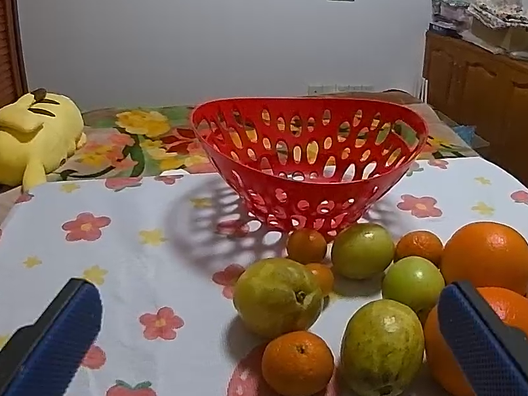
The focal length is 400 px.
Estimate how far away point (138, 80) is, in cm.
217.6
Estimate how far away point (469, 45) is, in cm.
191.1
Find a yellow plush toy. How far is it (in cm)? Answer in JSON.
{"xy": [39, 131], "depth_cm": 94.0}
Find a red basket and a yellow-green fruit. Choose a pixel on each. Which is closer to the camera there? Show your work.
Red basket: pixel (301, 161), depth ≈ 51.7 cm
Yellow-green fruit: pixel (381, 351), depth ≈ 21.5 cm
Comparison: 21.5 < 51.7
Answer: yellow-green fruit
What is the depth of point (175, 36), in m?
2.11
